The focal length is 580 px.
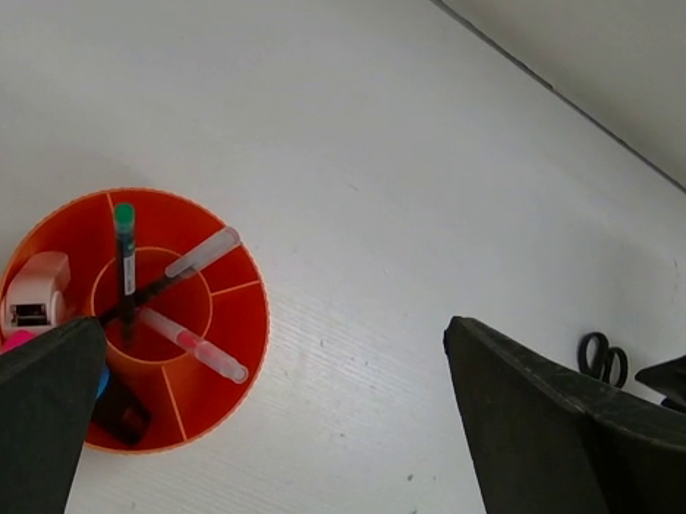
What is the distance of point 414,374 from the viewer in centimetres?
49.5

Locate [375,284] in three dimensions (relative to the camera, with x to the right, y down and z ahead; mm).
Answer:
(28, 24, 501)

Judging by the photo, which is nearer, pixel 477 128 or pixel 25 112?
pixel 25 112

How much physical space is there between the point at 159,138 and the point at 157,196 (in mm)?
130

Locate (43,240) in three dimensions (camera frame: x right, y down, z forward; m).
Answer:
(-0.169, -0.009, 0.311)

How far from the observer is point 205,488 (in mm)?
384

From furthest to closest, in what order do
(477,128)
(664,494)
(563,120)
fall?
(563,120), (477,128), (664,494)

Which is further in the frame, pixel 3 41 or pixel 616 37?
pixel 616 37

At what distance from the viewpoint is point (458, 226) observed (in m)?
0.57

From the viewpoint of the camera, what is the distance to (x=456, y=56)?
25.17 inches

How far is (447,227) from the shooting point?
0.56 m

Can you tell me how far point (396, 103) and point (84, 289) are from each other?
0.36m

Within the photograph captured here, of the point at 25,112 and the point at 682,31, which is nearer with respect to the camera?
the point at 25,112

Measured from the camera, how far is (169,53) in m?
0.47

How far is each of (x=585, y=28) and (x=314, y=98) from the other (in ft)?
1.11

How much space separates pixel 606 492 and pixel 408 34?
598 millimetres

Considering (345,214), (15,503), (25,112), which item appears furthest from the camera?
(345,214)

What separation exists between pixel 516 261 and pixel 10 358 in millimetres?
544

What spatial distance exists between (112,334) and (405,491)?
0.884ft

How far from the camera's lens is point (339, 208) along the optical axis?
0.51 metres

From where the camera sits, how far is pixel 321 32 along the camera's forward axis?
0.55 m

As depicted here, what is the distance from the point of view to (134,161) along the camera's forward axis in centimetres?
42.4

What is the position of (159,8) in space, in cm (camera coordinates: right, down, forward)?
(-15.5, -21.0, 47.2)
